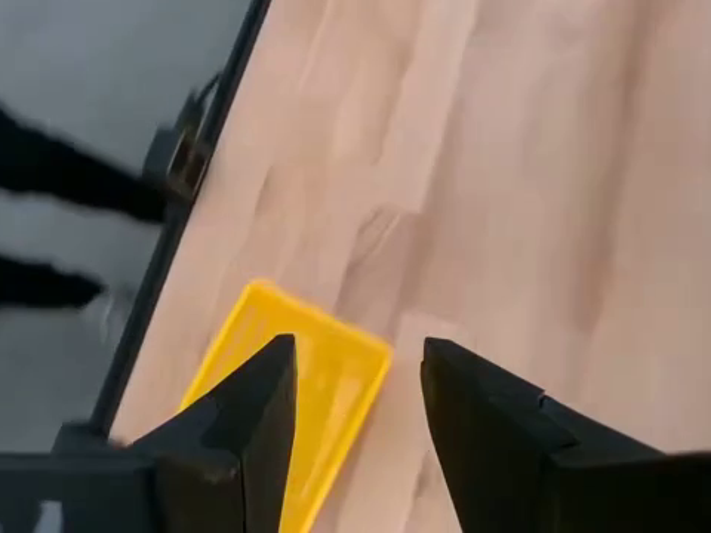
Query: Which would the camera see as farther away: pixel (179,430) or pixel (162,252)?
Result: Pixel (162,252).
Query: From where this photo was taken, how far away is pixel (219,91) (inches)?
Result: 17.5 inches.
Query: How far does pixel (385,240) lie from the point of view of this shot (inches)?
Result: 15.1 inches.
